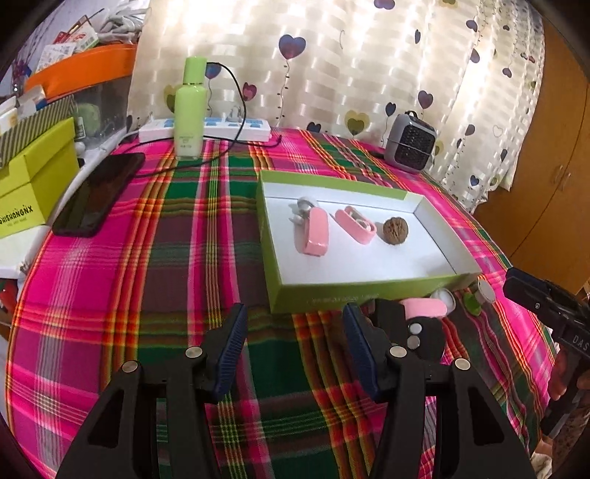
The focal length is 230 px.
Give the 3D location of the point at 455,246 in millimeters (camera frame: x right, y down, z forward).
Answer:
(207, -5, 239)

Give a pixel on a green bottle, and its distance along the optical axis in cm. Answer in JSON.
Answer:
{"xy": [190, 111], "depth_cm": 23.4}

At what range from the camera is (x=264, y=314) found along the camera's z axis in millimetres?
152

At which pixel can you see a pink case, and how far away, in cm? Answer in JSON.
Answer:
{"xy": [316, 233], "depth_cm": 19.3}

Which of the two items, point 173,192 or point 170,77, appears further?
point 170,77

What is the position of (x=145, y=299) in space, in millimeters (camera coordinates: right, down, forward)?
(-109, 35, 137)

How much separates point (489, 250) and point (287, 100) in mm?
556

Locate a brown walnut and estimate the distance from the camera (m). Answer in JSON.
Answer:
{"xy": [395, 228], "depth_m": 0.232}

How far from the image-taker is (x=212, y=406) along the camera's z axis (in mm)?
102

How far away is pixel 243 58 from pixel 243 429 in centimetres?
61.1

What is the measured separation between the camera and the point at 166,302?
14.1 cm

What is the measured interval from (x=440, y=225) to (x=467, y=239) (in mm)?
123

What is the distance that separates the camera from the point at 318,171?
32.9cm

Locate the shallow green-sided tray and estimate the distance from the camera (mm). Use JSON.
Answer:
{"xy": [353, 292], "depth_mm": 152}

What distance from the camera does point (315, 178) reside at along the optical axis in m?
0.24

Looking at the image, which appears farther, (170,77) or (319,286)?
(170,77)

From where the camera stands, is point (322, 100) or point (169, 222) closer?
point (169, 222)

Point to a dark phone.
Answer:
(98, 193)

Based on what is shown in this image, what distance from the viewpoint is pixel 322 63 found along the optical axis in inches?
15.77

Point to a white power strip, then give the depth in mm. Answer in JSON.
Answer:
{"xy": [221, 127], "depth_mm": 345}

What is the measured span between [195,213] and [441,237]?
304 mm

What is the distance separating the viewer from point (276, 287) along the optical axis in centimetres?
13.8

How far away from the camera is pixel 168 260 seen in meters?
0.17
